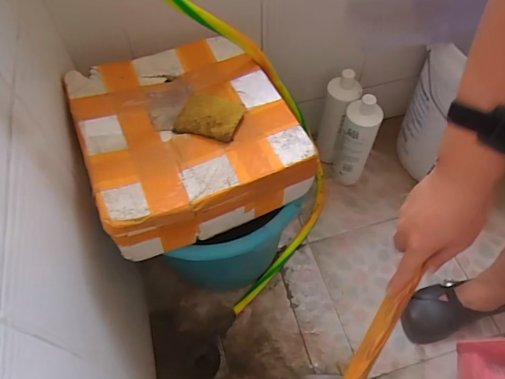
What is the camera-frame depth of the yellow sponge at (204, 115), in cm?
56.2
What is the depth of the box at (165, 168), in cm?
60.1
